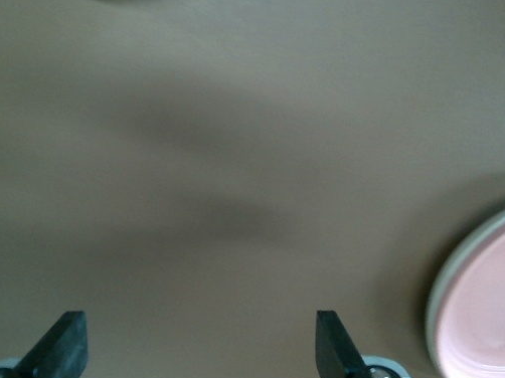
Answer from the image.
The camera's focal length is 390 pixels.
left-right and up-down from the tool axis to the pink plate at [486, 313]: Right by 22 cm / down by 7 cm
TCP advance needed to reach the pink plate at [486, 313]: 14 cm
